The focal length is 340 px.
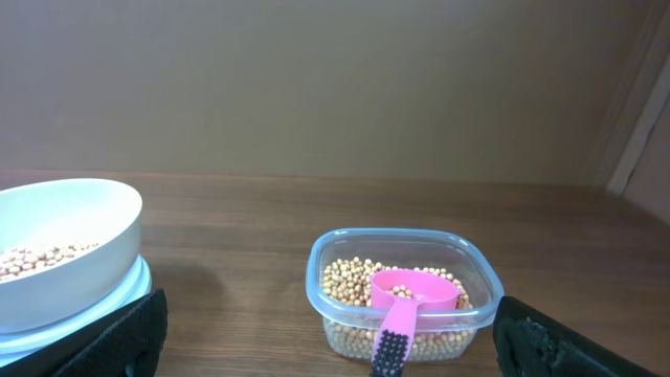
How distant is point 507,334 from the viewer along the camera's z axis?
0.291 feet

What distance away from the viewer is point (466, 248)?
325 millimetres

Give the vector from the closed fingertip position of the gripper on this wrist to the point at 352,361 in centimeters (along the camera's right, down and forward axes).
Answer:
(1.8, 11.5, 19.6)

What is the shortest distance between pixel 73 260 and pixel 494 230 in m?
0.490

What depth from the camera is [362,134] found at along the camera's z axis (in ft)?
1.990

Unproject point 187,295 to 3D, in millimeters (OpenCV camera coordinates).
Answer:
(-149, 112, 351)

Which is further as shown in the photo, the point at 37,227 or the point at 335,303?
the point at 37,227

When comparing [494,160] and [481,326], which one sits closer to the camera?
[481,326]

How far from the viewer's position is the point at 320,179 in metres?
0.626

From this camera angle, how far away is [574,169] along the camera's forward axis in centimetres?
64.2

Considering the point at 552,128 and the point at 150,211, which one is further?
the point at 552,128

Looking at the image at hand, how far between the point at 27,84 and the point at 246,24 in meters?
0.383

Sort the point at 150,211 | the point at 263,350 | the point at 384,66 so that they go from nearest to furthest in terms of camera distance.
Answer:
the point at 263,350 < the point at 150,211 < the point at 384,66

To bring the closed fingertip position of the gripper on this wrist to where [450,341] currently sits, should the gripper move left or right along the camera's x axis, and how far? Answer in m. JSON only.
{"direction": "right", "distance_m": 0.096}

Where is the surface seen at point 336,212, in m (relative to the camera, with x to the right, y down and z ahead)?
(0.008, 0.037, 0.523)

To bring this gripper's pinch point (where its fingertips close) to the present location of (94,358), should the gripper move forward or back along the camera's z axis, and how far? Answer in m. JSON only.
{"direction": "back", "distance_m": 0.028}

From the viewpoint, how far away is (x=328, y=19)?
1.721 ft

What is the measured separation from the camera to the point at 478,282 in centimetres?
30.3

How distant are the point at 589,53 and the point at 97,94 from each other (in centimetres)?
82.3

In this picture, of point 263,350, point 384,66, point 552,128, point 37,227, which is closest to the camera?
point 263,350

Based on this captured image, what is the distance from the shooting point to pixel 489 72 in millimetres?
563

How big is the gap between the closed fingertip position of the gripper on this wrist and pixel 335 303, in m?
0.165

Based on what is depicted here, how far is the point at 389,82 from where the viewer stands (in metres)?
0.567

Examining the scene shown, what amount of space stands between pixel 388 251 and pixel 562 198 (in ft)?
1.428

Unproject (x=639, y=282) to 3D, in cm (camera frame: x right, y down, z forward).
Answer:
(36.5, 11.2, 39.9)

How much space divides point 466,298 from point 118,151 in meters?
0.617

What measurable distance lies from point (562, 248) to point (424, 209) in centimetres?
19.1
